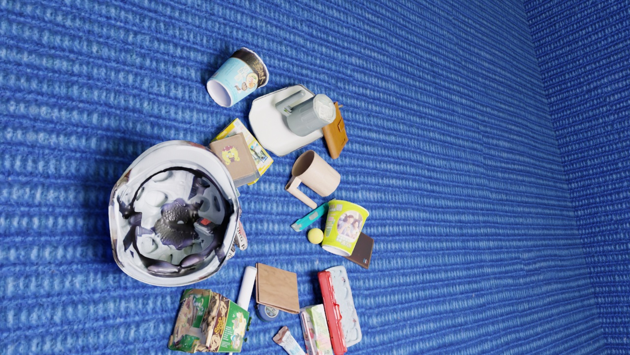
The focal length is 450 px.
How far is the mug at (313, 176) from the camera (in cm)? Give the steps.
Edge pixels: (295, 160), (331, 193)
Actual size ~ 12.7 cm
Apparent size = sqrt((331 - 295)**2 + (193 - 160)**2) = 49 px
Distance = focal length * actual size / apparent size = 450 * 12.7 / 49 = 116.6 cm
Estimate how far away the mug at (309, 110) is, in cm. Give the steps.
Edge pixels: (287, 124), (331, 99)
Actual size ~ 12.9 cm
Apparent size = sqrt((331 - 287)**2 + (124 - 99)**2) = 51 px
Distance = focal length * actual size / apparent size = 450 * 12.9 / 51 = 113.8 cm
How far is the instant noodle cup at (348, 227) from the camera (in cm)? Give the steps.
Edge pixels: (351, 202), (332, 253)
Actual size ~ 14.1 cm
Apparent size = sqrt((351 - 332)**2 + (253 - 202)**2) = 54 px
Distance = focal length * actual size / apparent size = 450 * 14.1 / 54 = 117.5 cm
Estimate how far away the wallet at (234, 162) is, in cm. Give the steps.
Edge pixels: (224, 138), (244, 184)
Actual size ~ 11.4 cm
Apparent size = sqrt((244 - 224)**2 + (184 - 138)**2) = 50 px
Distance = focal length * actual size / apparent size = 450 * 11.4 / 50 = 102.6 cm
